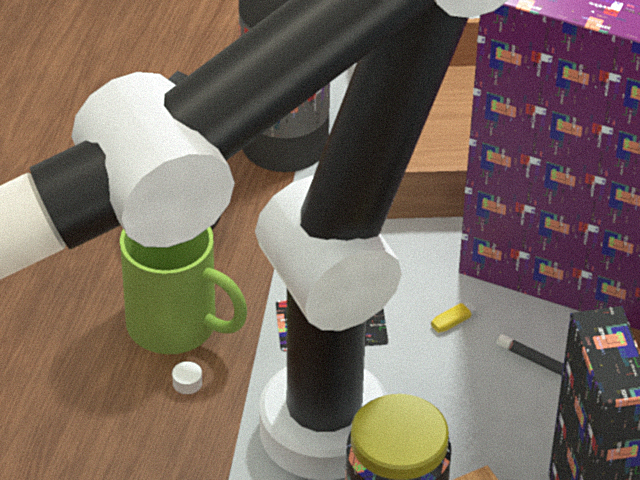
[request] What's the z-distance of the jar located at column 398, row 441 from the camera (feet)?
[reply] 5.0 ft.
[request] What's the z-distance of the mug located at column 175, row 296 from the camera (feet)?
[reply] 5.7 ft.
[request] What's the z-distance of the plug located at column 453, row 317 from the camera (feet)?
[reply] 5.9 ft.
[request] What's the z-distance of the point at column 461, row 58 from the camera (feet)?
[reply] 6.6 ft.
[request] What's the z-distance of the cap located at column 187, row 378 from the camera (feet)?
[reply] 5.7 ft.
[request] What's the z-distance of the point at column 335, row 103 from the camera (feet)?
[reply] 6.5 ft.
